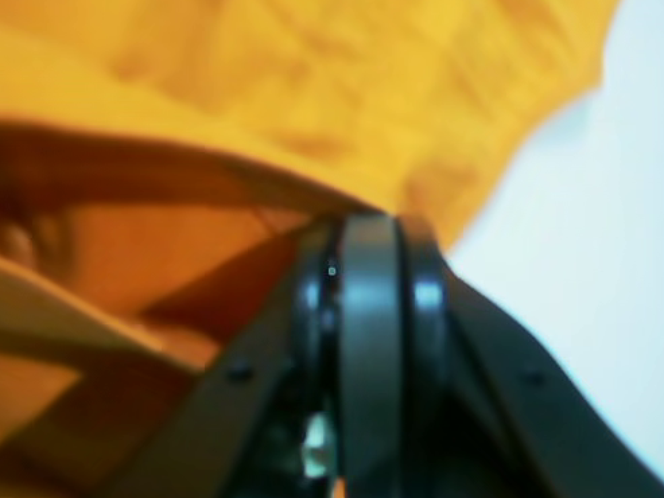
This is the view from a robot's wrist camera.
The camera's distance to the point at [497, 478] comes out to 0.08 m.
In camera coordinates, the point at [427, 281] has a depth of 0.09 m.
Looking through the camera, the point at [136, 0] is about 0.18 m away.
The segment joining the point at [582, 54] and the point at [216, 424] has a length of 0.26 m.
